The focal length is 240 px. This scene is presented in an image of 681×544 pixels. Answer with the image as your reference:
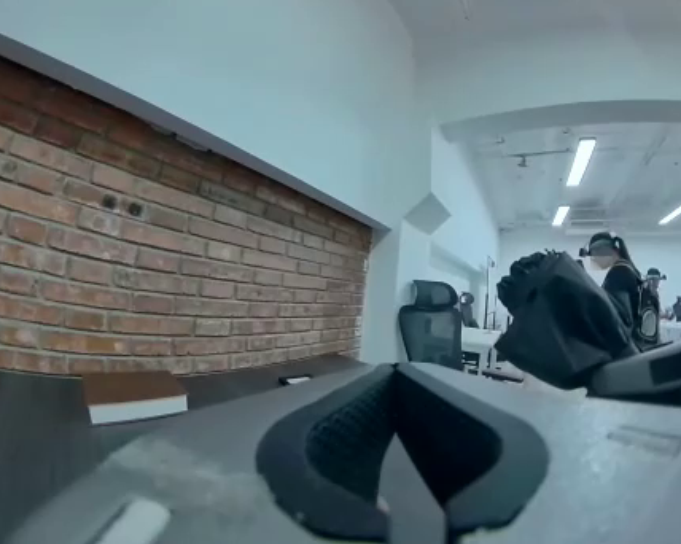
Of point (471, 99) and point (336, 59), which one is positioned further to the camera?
point (471, 99)

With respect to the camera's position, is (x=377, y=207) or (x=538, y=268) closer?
(x=538, y=268)

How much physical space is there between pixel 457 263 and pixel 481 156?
1743 mm

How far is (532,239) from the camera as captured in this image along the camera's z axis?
13.319 ft

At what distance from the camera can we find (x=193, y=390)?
0.589m

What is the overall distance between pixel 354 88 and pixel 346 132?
0.263 metres

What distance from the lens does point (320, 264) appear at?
41.41 inches

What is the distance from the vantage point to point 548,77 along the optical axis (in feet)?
2.425

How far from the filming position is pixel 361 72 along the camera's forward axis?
949mm

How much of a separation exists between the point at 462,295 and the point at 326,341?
2155mm

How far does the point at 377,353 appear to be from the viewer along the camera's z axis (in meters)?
1.212

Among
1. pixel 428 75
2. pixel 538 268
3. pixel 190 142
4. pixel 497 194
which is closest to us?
pixel 538 268

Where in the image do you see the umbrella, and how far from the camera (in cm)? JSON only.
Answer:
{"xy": [554, 314], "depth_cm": 18.0}

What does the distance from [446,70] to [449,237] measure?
137.5cm

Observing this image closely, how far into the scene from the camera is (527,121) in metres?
0.939

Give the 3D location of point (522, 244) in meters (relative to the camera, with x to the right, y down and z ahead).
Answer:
(3.861, -0.505, 4.190)

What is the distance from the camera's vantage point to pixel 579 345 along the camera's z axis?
0.541ft

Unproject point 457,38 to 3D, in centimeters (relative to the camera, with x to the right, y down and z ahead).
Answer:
(78.9, -169.3, 111.6)
